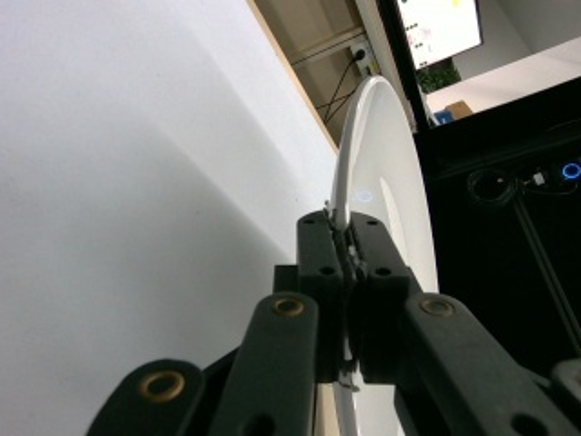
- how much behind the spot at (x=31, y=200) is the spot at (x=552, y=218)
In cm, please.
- 111.4 cm farther.
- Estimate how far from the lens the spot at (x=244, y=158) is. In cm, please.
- The spot at (x=244, y=158) sits about 26.8 cm away.
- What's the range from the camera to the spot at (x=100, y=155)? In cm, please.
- 15.4 cm.
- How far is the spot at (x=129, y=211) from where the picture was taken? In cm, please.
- Close to 16.0 cm.
